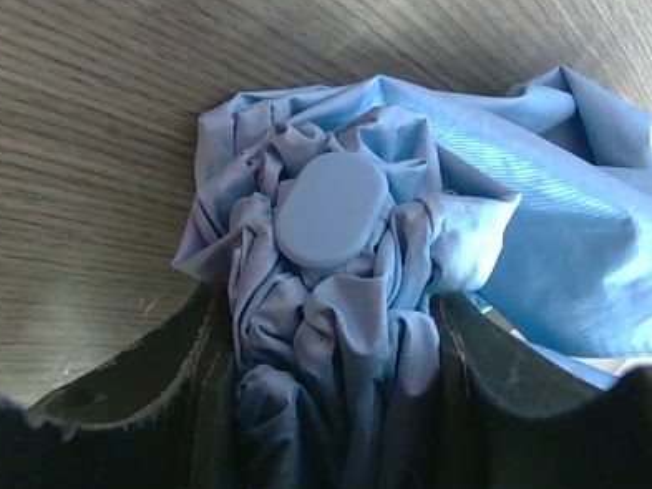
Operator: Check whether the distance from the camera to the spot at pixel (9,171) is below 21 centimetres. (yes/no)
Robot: yes
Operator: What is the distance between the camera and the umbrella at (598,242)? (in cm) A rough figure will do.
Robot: 14 centimetres
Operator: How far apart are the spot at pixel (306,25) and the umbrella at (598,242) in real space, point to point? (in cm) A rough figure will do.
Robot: 8 centimetres
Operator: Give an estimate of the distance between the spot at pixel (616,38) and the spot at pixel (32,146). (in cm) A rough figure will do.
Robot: 19 centimetres
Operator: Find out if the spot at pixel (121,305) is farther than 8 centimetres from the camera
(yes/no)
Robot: yes
